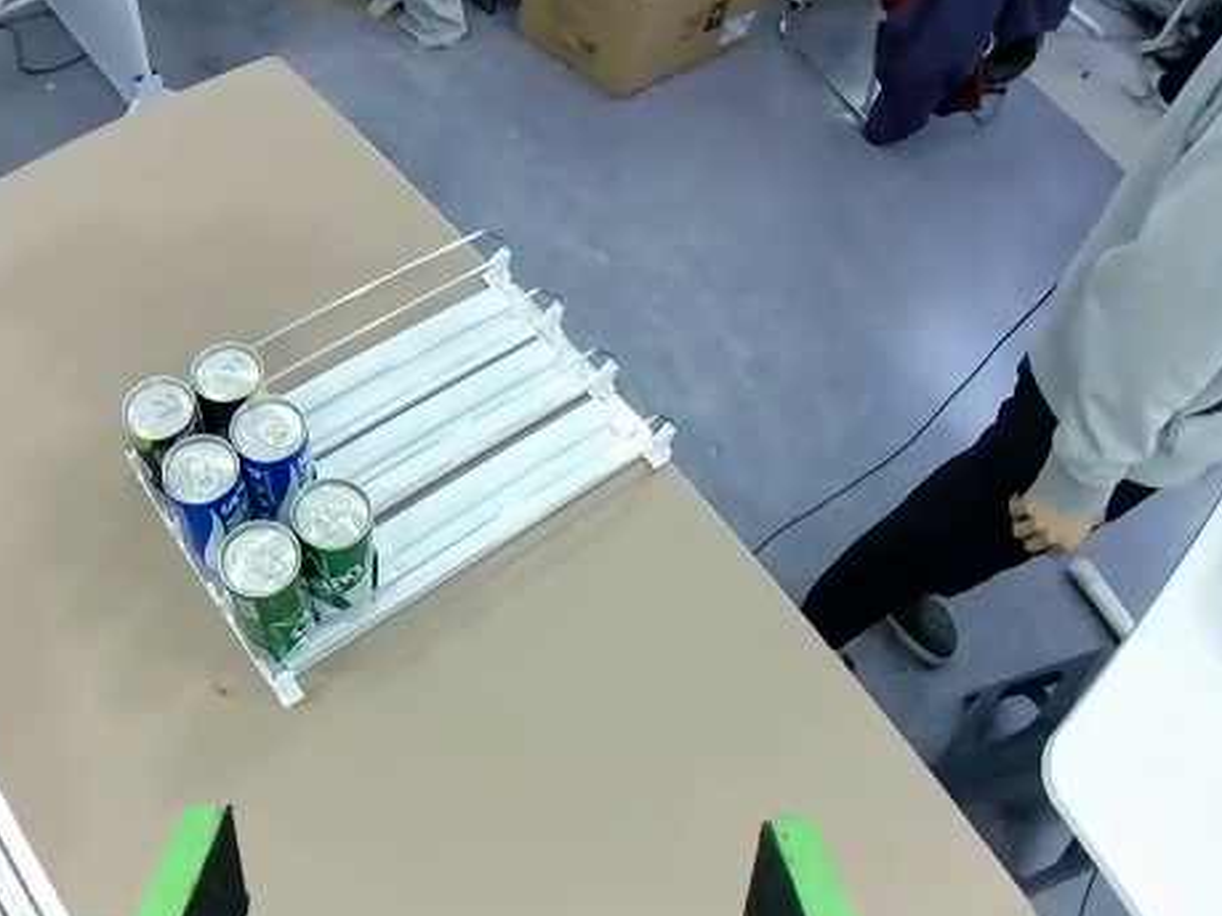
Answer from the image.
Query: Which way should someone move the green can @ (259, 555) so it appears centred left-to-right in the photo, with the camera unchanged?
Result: right
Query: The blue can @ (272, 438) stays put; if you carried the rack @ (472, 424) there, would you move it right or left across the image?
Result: left
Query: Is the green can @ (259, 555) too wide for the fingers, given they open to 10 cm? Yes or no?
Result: no
